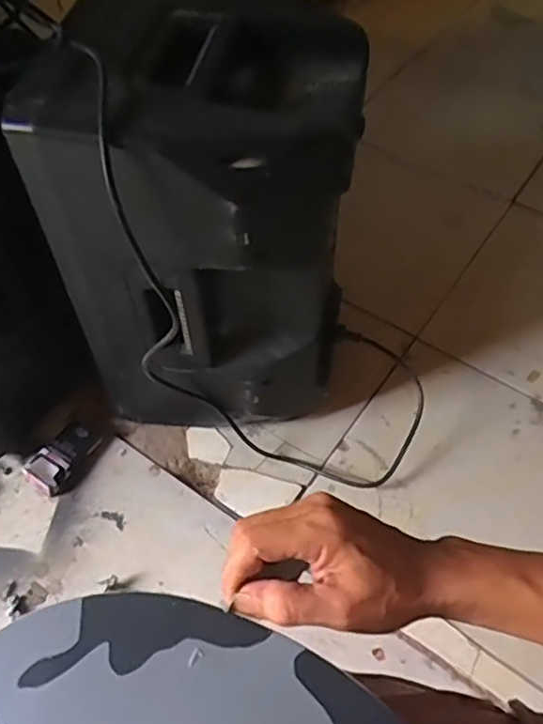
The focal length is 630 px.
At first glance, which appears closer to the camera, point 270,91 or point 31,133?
point 31,133

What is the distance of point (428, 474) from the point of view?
0.873m

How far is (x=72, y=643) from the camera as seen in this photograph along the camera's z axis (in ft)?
1.197

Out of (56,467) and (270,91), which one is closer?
(270,91)

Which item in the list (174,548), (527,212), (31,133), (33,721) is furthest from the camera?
(527,212)

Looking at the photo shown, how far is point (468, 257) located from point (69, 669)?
0.958 meters

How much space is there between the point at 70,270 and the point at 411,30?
4.143 ft

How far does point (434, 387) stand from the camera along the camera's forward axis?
38.10 inches

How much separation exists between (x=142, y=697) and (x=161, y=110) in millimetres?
434

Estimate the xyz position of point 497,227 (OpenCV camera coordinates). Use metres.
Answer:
(0.408, -0.243, 1.135)

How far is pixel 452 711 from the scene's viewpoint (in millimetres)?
403

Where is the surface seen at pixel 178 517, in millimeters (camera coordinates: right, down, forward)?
(-123, 206, 834)

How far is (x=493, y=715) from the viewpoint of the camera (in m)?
0.410

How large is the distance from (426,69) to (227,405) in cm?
89.8

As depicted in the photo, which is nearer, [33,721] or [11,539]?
[33,721]

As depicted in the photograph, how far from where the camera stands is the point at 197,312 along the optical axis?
2.227 ft

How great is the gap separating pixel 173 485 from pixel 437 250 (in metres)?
0.623

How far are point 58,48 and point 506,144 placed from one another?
3.231ft

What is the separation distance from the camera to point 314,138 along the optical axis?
0.533 m

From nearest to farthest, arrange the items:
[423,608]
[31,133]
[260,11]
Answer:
[423,608]
[31,133]
[260,11]

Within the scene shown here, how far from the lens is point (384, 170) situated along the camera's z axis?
1.160m

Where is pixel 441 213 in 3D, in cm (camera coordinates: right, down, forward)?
(30.5, -26.8, 112.9)

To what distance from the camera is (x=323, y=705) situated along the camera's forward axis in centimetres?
33.2
